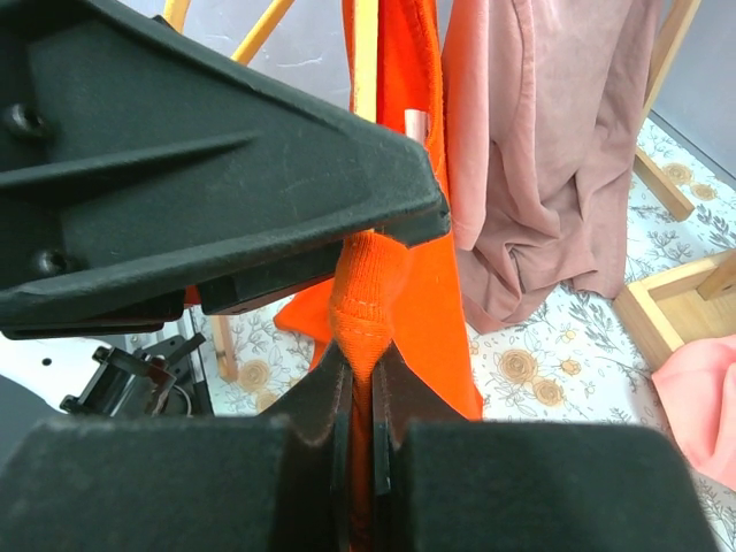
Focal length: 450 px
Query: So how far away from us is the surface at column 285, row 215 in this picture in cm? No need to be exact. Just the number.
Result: 9
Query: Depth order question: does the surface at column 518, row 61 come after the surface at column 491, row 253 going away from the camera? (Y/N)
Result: N
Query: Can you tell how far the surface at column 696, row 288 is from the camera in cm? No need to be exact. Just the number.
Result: 50
